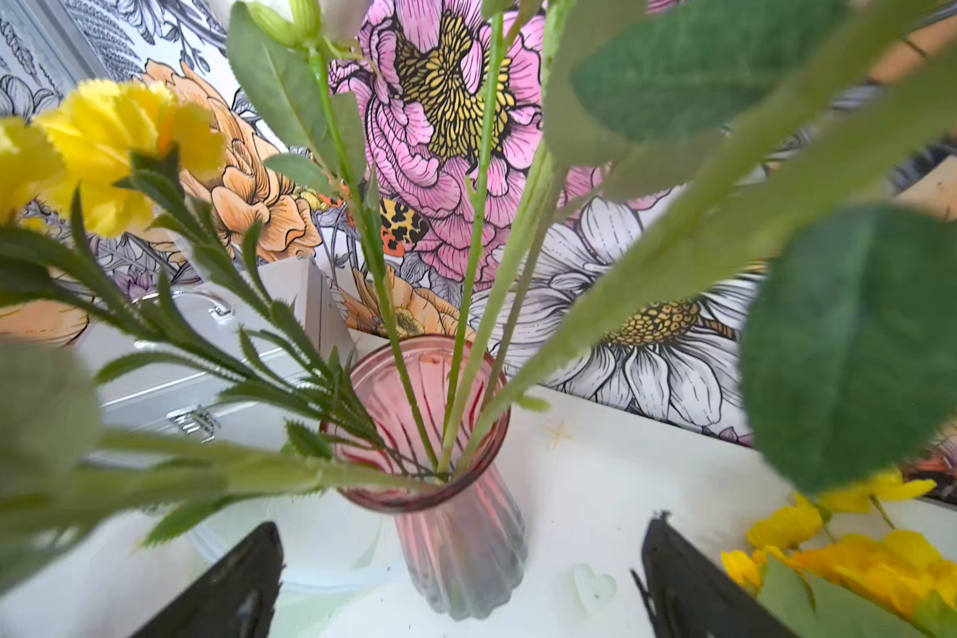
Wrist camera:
If this image were projected onto a thin translucent screen, which side of the ruffled bloom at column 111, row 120 would the vase seem to be on, left or right, to someone standing beside the projector?
Right.
Turn the picture a quarter turn counterclockwise: would the ruffled bloom be below or above the vase?
Below.
If the vase were put where the ruffled bloom is and the ruffled bloom where the vase is, would the ruffled bloom be moving toward the camera?
No.
Compared with the ruffled bloom, does the vase need the focus ring turned more toward minimum focus?
No.
